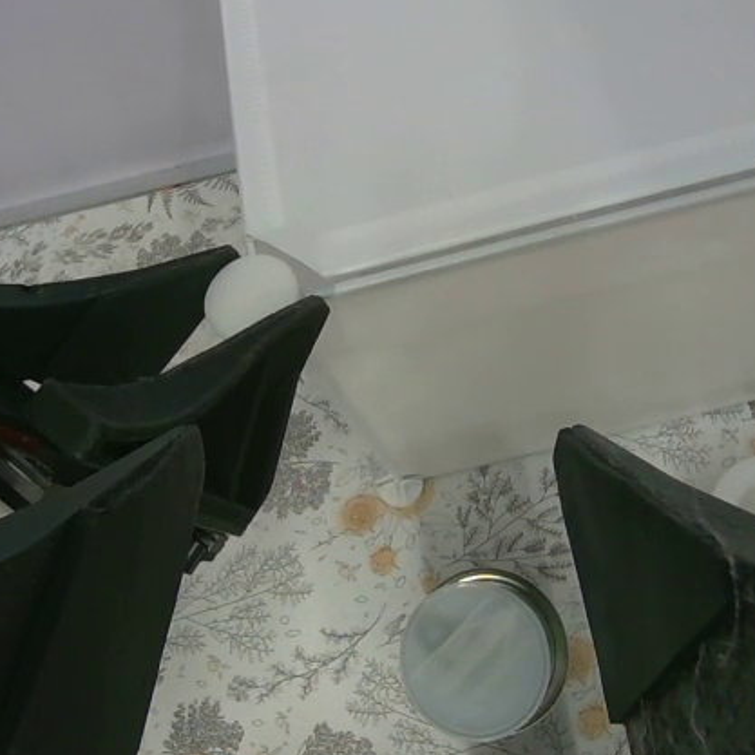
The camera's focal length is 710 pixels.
How deep is the white lid at column 475, row 645 relative to the fingertips, in the gripper's pointing direction?
(1) 0.023 meters
(2) 0.042 meters
-> (1) 0.023 meters
how far left or right do the fingers have to go to be in line with the white lid at column 475, row 645
(1) left: 0.043 meters
(2) right: 0.043 meters
-> (2) right: 0.043 meters
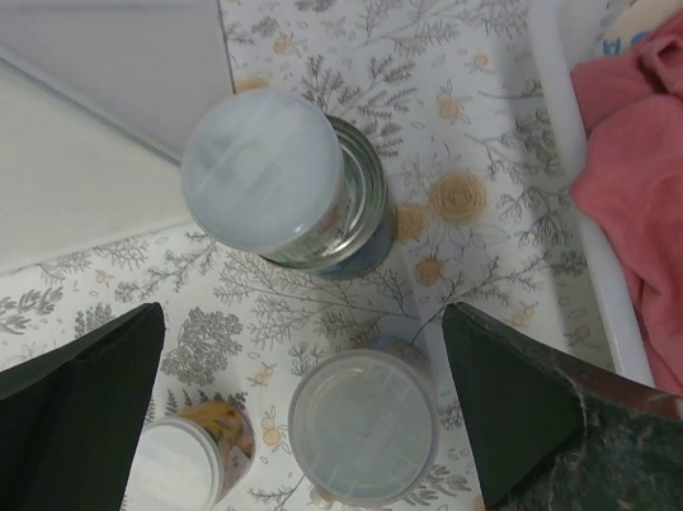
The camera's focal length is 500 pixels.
How deep is the can at column 193, row 453 relative to the fingertips, in the gripper's pointing direction, in meters?
-> 0.018 meters
how far left or right do the fingers have to go to be in line with the can at column 193, row 453
(1) left: 0.068 meters
(2) right: 0.068 meters
-> (1) left: 0.068 meters
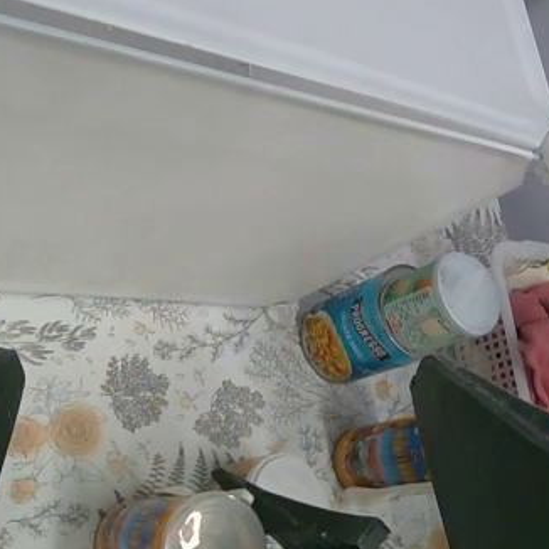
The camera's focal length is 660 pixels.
How deep is the white lid at column 467, row 292 relative to the fingertips, in the gripper's pointing direction?
(1) 0.239 meters
(2) 0.341 meters
-> (1) 0.239 meters
how far left or right do the fingers have to go to be in line with the white lid at column 467, row 292
(1) right: 0.191 meters
(2) left: 0.191 meters
-> (1) right: 0.191 meters
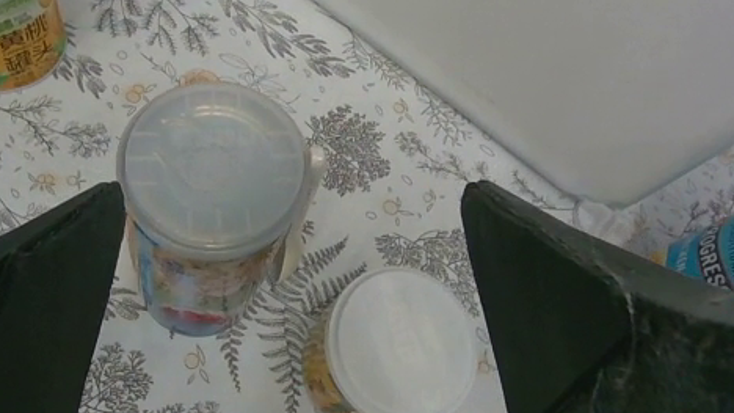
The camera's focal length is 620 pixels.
How deep is the white lid at column 402, row 357 relative to the fingertips, in the gripper's pointing direction, in meters?
-> 0.006 meters
how far left or right do the fingers have to go to be in line with the white lid at column 402, row 357
(1) right: 0.044 meters
(2) left: 0.044 meters
-> (1) right: 0.044 meters
